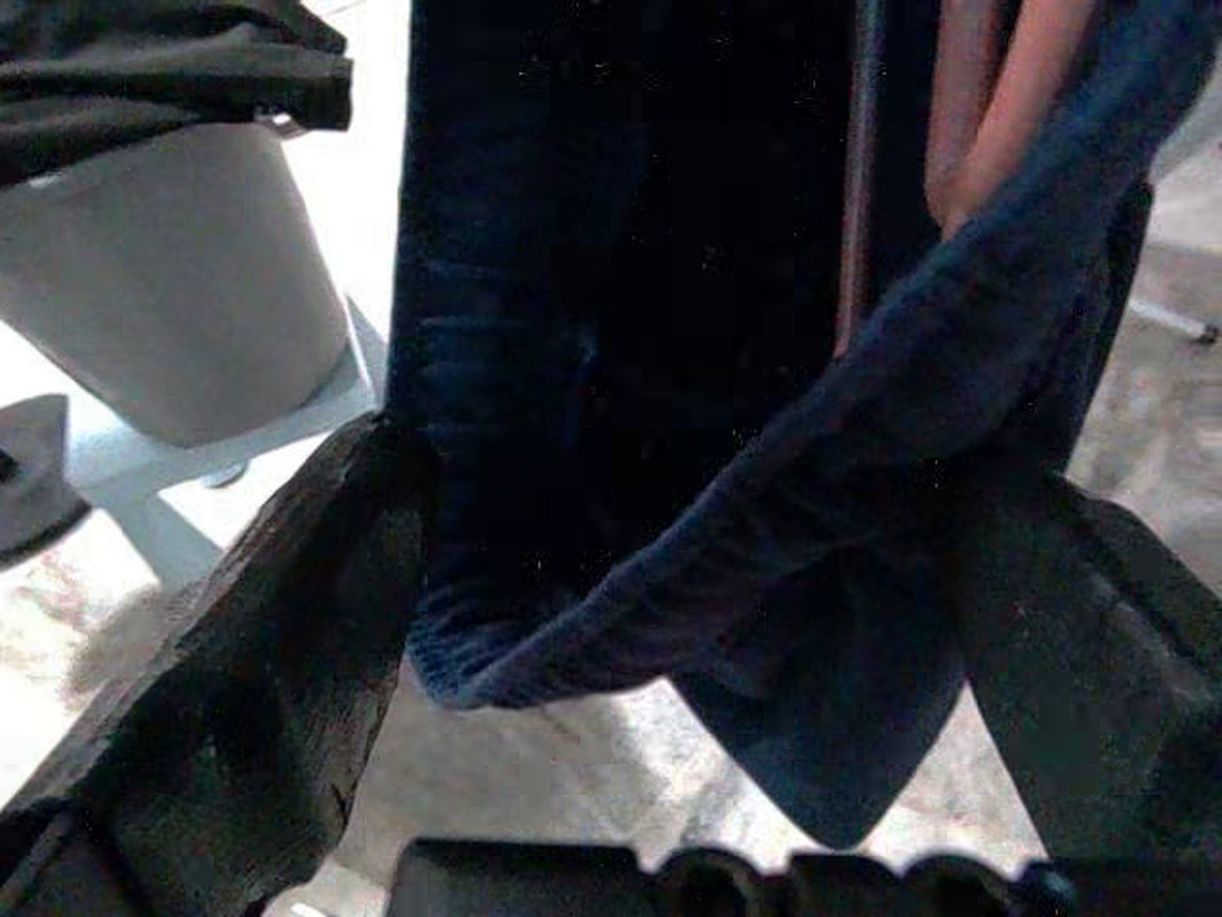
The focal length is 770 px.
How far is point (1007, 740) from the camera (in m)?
0.085
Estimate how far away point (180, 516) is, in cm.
79.7
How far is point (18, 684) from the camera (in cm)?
85.4
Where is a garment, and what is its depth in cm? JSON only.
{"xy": [548, 344], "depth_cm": 15.4}
